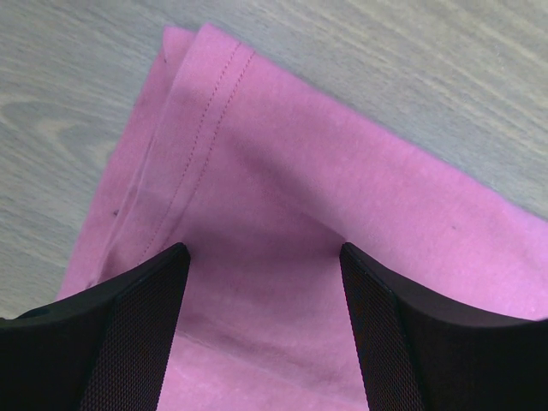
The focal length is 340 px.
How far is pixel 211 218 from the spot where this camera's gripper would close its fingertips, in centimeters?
2.6

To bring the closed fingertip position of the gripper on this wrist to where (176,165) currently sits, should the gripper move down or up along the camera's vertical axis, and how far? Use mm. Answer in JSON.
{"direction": "up", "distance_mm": 36}

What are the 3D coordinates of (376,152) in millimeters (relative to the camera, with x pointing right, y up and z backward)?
(44, 26, -149)

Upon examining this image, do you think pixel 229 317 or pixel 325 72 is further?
pixel 229 317

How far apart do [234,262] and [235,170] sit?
0.043 metres

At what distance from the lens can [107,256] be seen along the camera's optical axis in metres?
0.152

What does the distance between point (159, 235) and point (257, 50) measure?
0.090 m

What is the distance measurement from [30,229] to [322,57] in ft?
0.492

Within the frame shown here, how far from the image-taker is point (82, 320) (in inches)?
2.78

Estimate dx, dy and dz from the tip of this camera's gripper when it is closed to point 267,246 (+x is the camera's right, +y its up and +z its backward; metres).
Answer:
(0.002, 0.000, -0.006)

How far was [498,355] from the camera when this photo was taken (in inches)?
1.90

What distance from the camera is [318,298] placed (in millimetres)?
163

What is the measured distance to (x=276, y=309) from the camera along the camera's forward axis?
0.164 m

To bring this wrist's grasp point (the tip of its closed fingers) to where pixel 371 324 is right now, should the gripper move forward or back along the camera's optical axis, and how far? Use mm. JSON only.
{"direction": "back", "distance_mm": 45}

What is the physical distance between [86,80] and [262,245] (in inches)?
4.01

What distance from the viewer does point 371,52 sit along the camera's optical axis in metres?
0.142

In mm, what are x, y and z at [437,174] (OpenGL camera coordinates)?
(74, 17, -153)

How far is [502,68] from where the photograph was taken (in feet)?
0.482

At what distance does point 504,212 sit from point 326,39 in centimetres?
11.6

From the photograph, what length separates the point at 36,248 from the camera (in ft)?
0.498

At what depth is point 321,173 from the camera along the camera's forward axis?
0.147m

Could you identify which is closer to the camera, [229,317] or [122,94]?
[122,94]

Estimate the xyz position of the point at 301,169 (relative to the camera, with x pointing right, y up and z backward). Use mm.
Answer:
(11, 18, -146)

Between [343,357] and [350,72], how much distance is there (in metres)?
0.136

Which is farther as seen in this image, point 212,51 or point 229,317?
point 229,317
